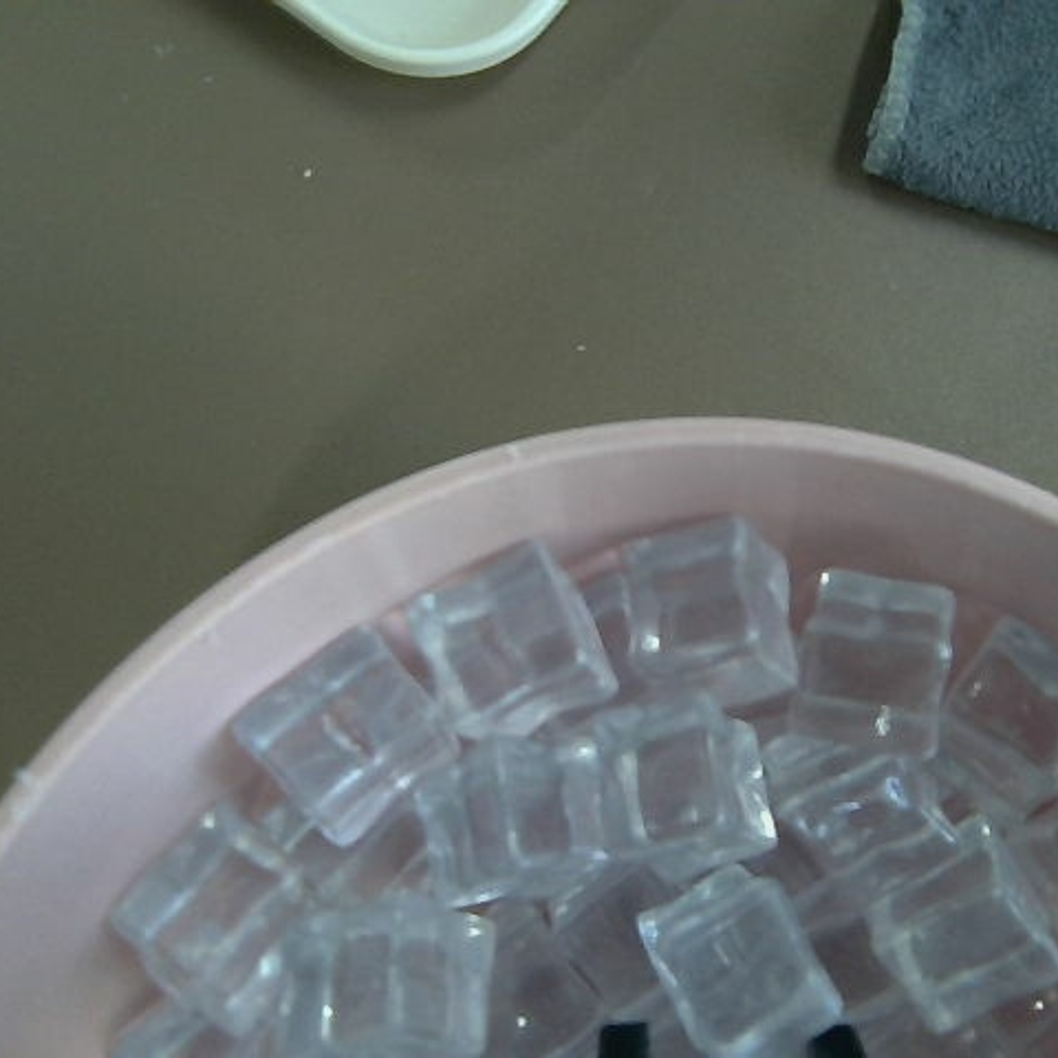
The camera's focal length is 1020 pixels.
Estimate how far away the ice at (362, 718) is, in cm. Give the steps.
Real span ≈ 2.5 cm
Endpoints: (282, 788), (411, 678)
Apparent span = √((411 - 282)² + (788 - 678)²) = 170 px
Depth = focal length × real span / apparent span = 1020 × 2.5 / 170 = 15.0 cm
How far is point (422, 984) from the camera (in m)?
0.154
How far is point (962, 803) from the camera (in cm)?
16.0
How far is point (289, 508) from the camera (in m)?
0.223
